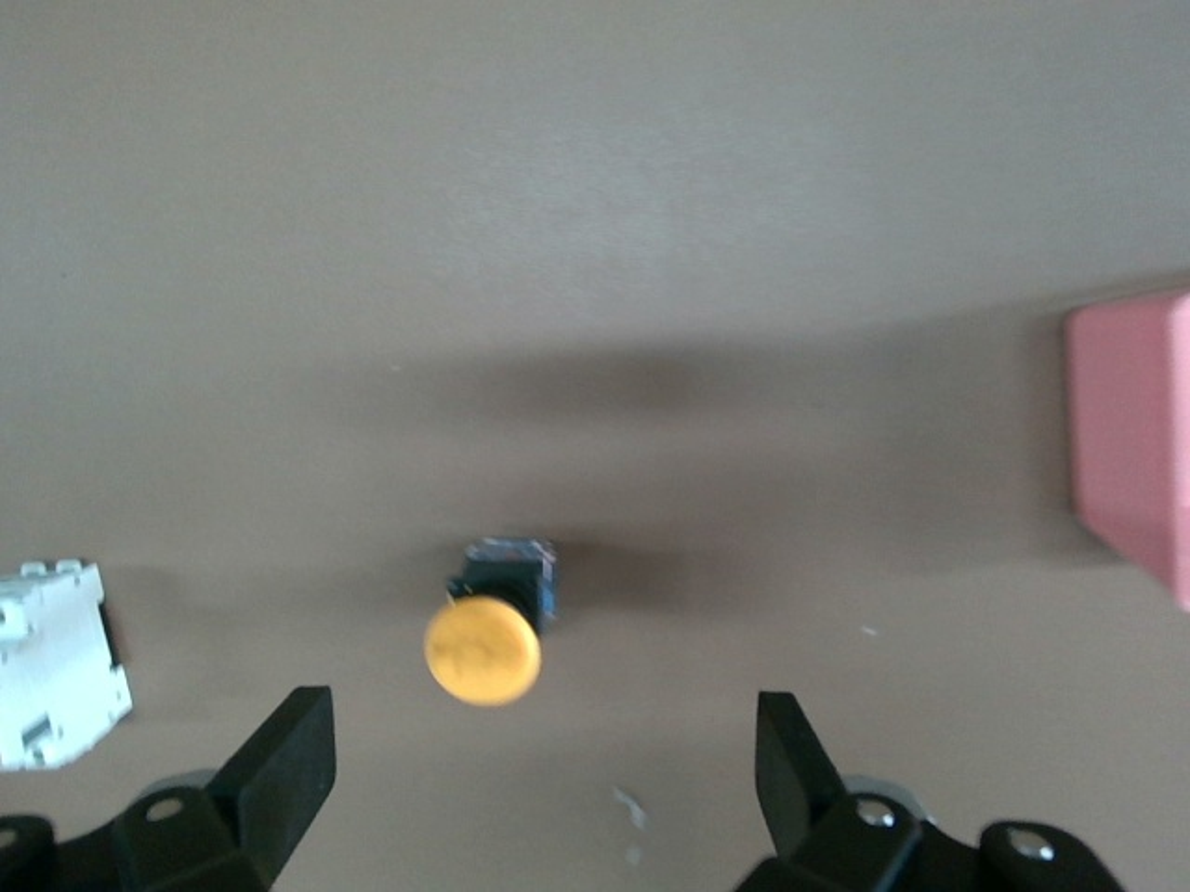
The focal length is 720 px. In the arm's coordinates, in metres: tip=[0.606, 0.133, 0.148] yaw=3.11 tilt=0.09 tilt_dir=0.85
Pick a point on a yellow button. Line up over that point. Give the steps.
Yellow button: pixel (480, 645)
Going straight down, the gripper lands at: (591, 520)
Offset right in the image ≈ -0.033 m
Offset up in the image ≈ -0.022 m
Image right, in the arm's axes = (cos(yaw), sin(yaw)) = (cos(3.11), sin(3.11)) = (-1.000, 0.032)
Image up, in the arm's axes = (-sin(yaw), cos(yaw)) = (-0.032, -1.000)
Move = offset right * image right + offset up * image up = -0.033 * (-1.000, 0.032) + (-0.022) * (-0.032, -1.000) = (0.034, 0.021) m
New position = tip + move = (0.606, 0.133) + (0.034, 0.021) = (0.640, 0.154) m
Length of the move = sqrt(0.034^2 + 0.021^2) = 0.040 m
Lined up before moving (within 0.02 m)? 0.040 >= 0.02, so no
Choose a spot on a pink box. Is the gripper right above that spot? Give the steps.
Pink box: pixel (1125, 344)
Going straight down, the gripper lands at: (591, 520)
Offset right in the image ≈ 0.193 m
Offset up in the image ≈ 0.076 m
Image right, in the arm's axes = (cos(yaw), sin(yaw)) = (cos(3.11), sin(3.11)) = (-1.000, 0.032)
Image up, in the arm's axes = (-sin(yaw), cos(yaw)) = (-0.032, -1.000)
Move = offset right * image right + offset up * image up = 0.193 * (-1.000, 0.032) + 0.076 * (-0.032, -1.000) = (-0.195, -0.070) m
New position = tip + move = (0.606, 0.133) + (-0.195, -0.070) = (0.411, 0.063) m
Length of the move = sqrt((-0.195)^2 + (-0.070)^2) = 0.207 m
Lined up (within 0.02 m)? 0.207 >= 0.02, so no
